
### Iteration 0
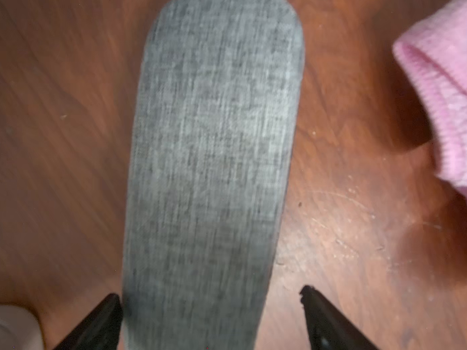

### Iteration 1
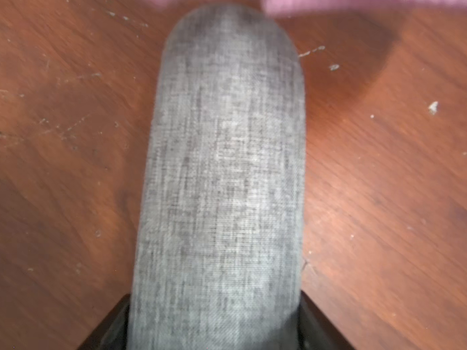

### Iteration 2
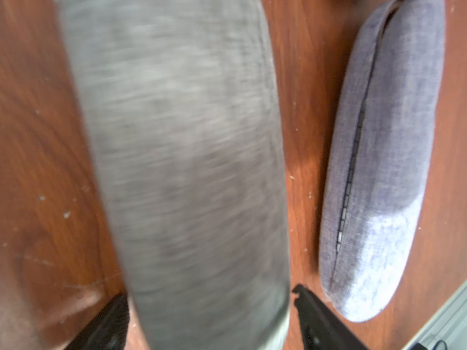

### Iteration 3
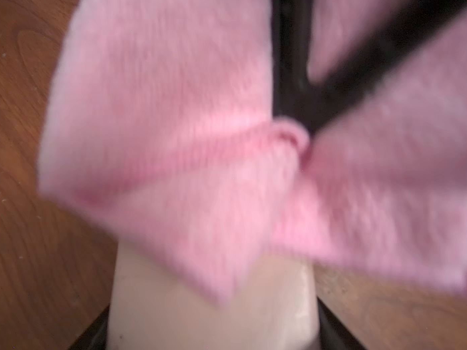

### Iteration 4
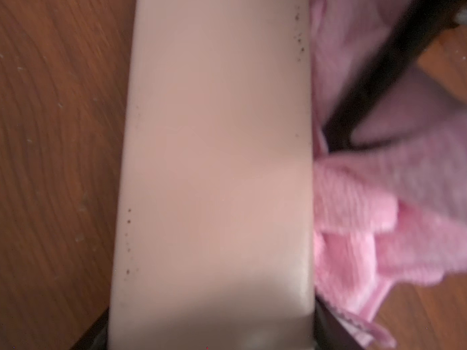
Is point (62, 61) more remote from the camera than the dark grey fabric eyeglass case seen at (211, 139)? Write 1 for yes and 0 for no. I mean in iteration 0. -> 1
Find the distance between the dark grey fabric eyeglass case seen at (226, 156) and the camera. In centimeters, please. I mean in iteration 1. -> 7.2cm.
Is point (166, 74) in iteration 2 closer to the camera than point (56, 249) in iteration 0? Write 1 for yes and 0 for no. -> 1
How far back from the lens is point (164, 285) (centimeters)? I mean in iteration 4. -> 7.6cm.
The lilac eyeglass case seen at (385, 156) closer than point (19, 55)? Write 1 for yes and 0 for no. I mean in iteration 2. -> 0
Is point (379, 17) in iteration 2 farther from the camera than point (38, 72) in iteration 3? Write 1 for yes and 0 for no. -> 0
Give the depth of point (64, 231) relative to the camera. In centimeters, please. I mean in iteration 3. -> 10.5cm.
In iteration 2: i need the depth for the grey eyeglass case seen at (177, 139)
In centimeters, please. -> 6.3cm.
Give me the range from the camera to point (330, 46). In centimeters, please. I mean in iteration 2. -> 11.5cm.
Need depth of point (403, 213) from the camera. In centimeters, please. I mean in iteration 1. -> 12.1cm.
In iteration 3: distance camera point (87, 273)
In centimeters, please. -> 10.1cm.
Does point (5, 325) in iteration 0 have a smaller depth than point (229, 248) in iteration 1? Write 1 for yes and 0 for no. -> 0
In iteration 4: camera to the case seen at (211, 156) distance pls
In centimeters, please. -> 8.2cm.
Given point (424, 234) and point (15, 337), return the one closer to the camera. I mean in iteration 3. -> Point (424, 234).
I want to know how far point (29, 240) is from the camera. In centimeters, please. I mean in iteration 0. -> 10.6cm.
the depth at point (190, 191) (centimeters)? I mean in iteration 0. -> 7.6cm.
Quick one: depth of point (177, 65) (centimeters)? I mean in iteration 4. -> 8.5cm.
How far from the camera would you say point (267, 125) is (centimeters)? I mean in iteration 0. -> 7.4cm.
